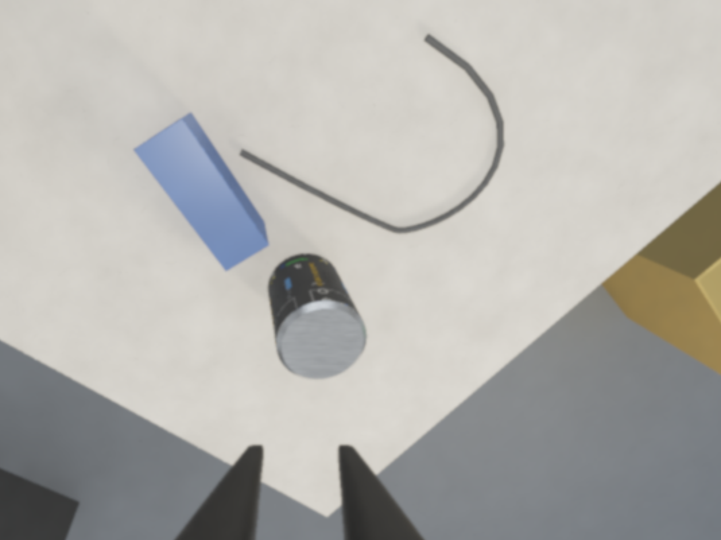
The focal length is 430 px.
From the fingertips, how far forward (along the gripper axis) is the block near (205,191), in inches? 9.6 in
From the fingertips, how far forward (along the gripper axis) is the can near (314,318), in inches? 8.1 in
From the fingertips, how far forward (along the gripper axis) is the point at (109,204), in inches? 11.6 in
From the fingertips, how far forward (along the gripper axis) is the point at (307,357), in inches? 8.0 in
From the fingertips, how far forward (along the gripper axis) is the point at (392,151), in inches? 13.1 in
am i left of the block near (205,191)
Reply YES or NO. NO
